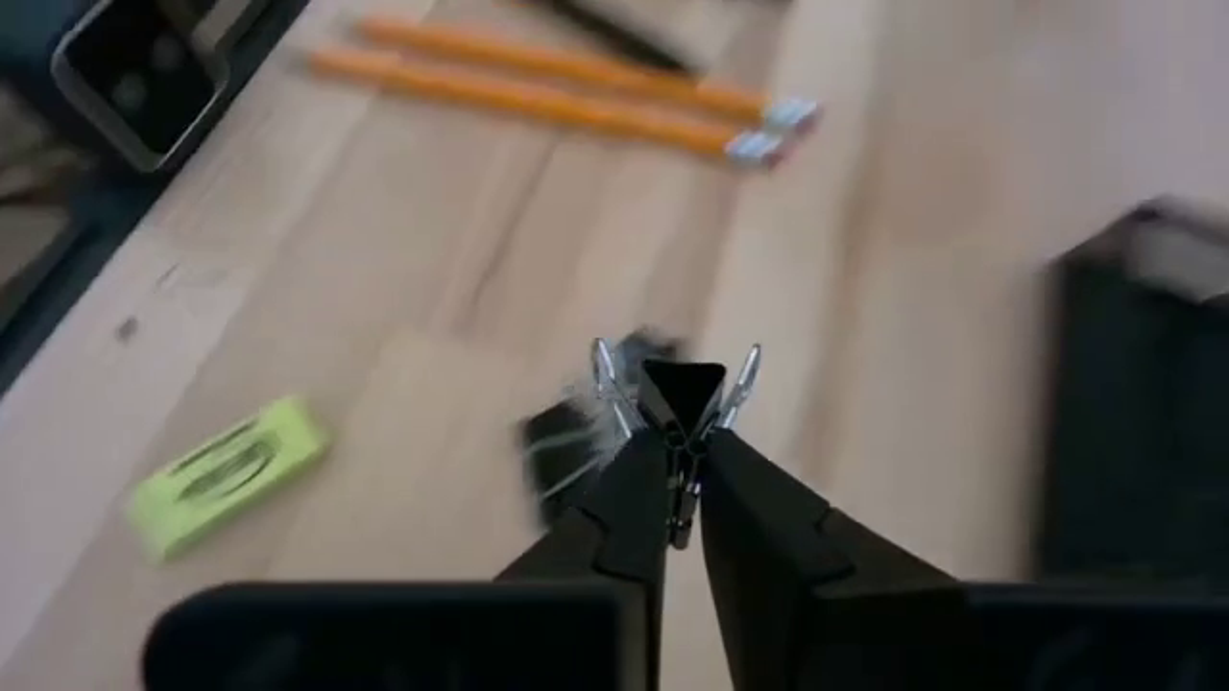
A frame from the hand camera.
- The small yellow-green eraser width?
- My estimate is 0.021 metres.
- The small yellow-green eraser or the orange pencil located at column 788, row 114: which one is nearer the camera?
- I'd say the small yellow-green eraser.
